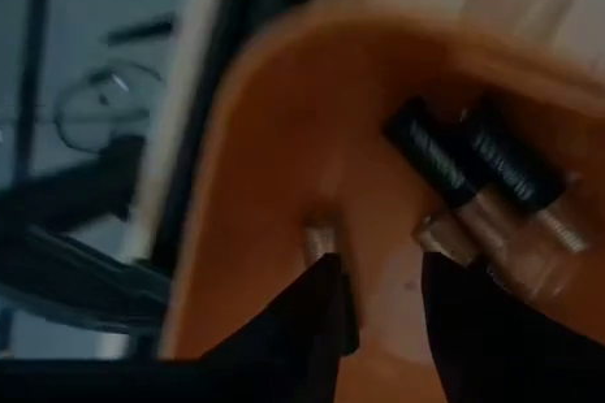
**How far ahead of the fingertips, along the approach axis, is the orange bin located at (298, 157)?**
0.6 in

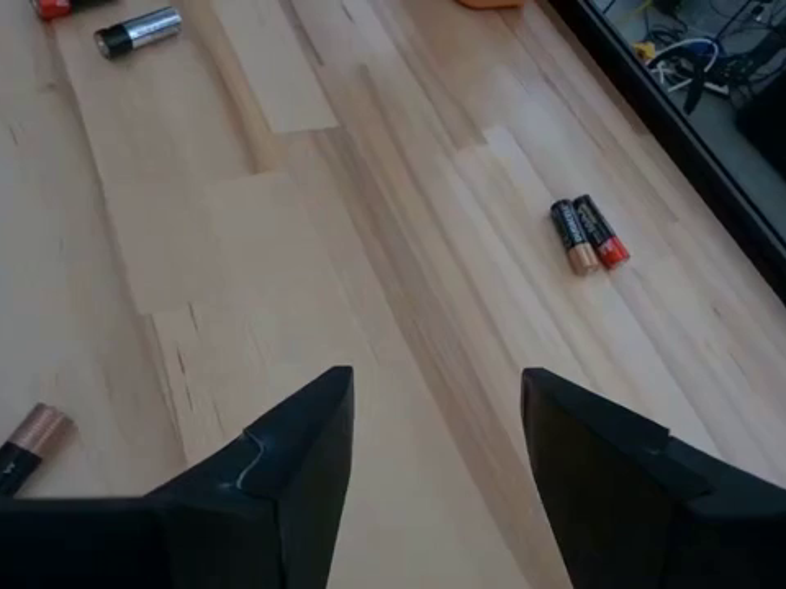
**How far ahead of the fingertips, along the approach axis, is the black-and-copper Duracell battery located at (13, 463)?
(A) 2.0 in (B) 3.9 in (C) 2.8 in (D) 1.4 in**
A

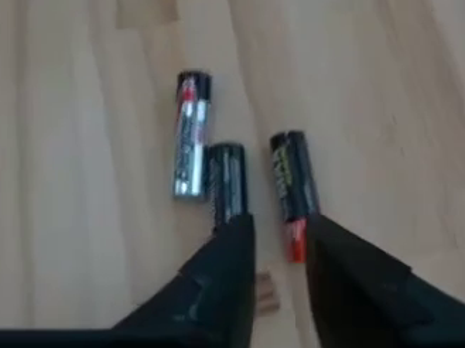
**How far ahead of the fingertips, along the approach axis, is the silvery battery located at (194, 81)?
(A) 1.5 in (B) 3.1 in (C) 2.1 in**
B

